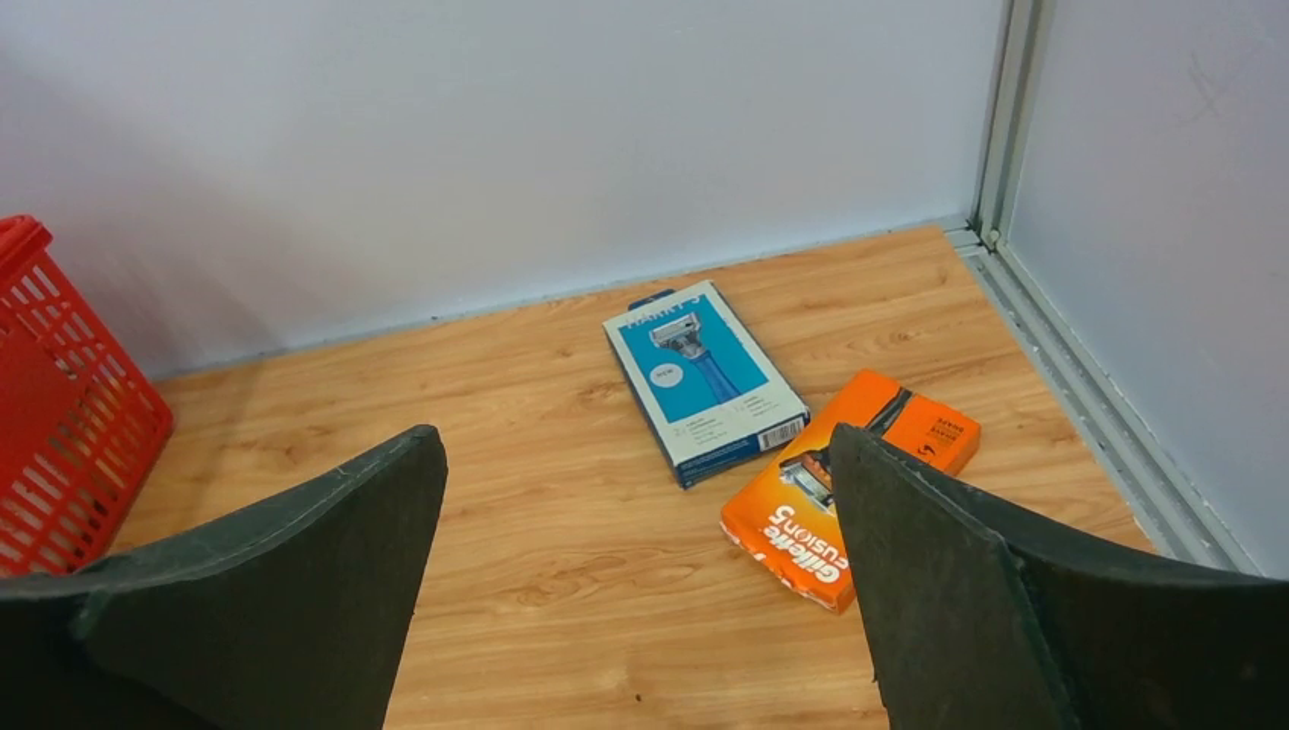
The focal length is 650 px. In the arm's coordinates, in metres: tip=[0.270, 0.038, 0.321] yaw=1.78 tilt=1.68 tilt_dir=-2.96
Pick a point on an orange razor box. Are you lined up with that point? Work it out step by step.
Orange razor box: at (794, 508)
Spot straight below the gripper: below the picture
Offset right in the picture ≈ 0.053 m
Offset up in the picture ≈ 0.164 m
Picture right, in the arm's axes = (cos(yaw), sin(yaw)) = (cos(1.78), sin(1.78)) = (-0.208, 0.978)
Picture up, in the arm's axes = (-sin(yaw), cos(yaw)) = (-0.978, -0.208)
Move = offset right × picture right + offset up × picture up = 0.053 × (-0.208, 0.978) + 0.164 × (-0.978, -0.208) = (-0.171, 0.018) m
Target = tip + move = (0.270, 0.038) + (-0.171, 0.018) = (0.099, 0.056) m
Distance to move = √((-0.171)² + 0.018²) = 0.172 m
Lined up (within 0.02 m)? 0.172 ≥ 0.02, so no
